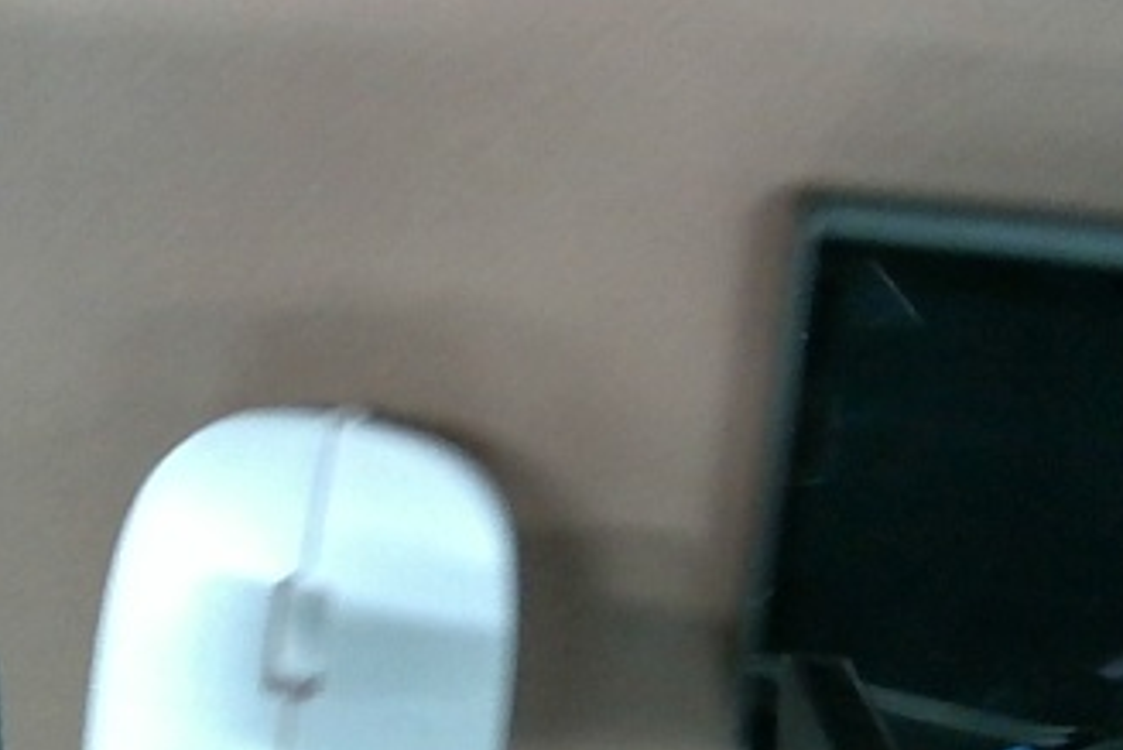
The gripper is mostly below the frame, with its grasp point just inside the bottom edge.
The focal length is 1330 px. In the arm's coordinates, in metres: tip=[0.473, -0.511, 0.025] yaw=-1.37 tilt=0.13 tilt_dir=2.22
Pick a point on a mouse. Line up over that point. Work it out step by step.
Mouse: at (296, 720)
Going straight down, the gripper lands at: (402, 691)
Offset right in the image ≈ -0.014 m
Offset up in the image ≈ -0.004 m
Image right, in the arm's axes = (cos(yaw), sin(yaw)) = (cos(-1.37), sin(-1.37)) = (0.199, -0.980)
Image up, in the arm's axes = (-sin(yaw), cos(yaw)) = (0.980, 0.199)
Move = offset right × image right + offset up × image up = -0.014 × (0.199, -0.980) + (-0.004) × (0.980, 0.199) = (-0.007, 0.013) m
Target = tip + move = (0.473, -0.511) + (-0.007, 0.013) = (0.466, -0.498) m
Length of the move = √((-0.007)² + 0.013²) = 0.015 m
Already lined up (within 0.02 m)? 0.015 < 0.02, so yes
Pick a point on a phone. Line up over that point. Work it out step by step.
Phone: at (1052, 508)
Going straight down, the gripper lands at: (402, 691)
Offset right in the image ≈ 0.083 m
Offset up in the image ≈ 0.025 m
Image right, in the arm's axes = (cos(yaw), sin(yaw)) = (cos(-1.37), sin(-1.37)) = (0.199, -0.980)
Image up, in the arm's axes = (-sin(yaw), cos(yaw)) = (0.980, 0.199)
Move = offset right × image right + offset up × image up = 0.083 × (0.199, -0.980) + 0.025 × (0.980, 0.199) = (0.041, -0.076) m
Target = tip + move = (0.473, -0.511) + (0.041, -0.076) = (0.514, -0.587) m
Length of the move = √(0.041² + (-0.076)²) = 0.086 m
Already lined up (within 0.02 m)? 0.086 ≥ 0.02, so no
